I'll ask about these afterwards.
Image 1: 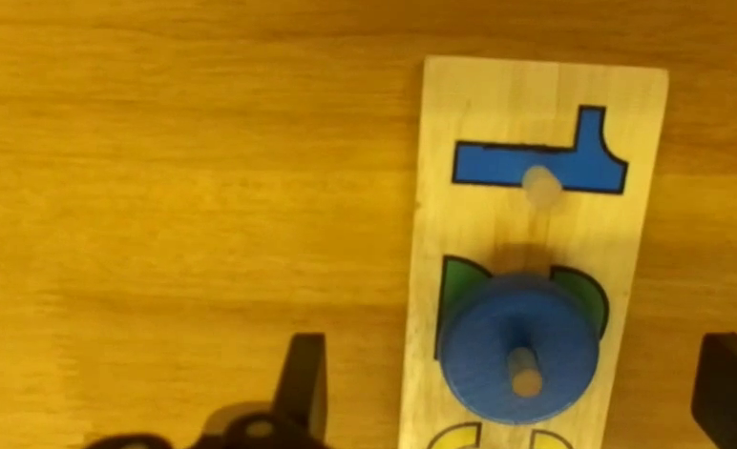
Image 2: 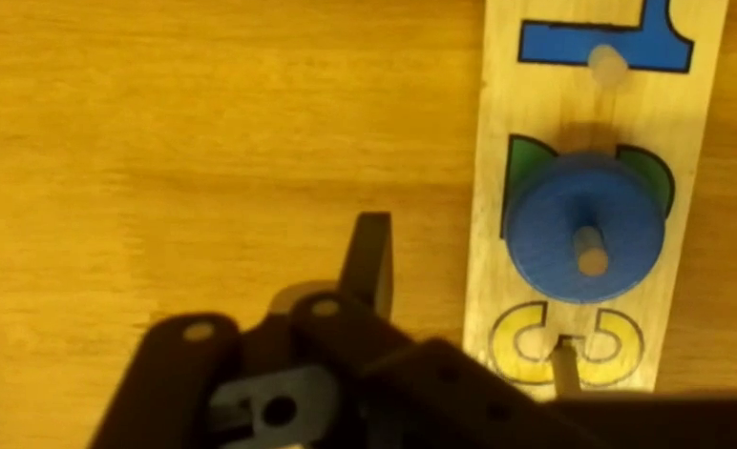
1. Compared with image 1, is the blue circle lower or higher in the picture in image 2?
Higher
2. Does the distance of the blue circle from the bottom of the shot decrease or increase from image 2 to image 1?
Decrease
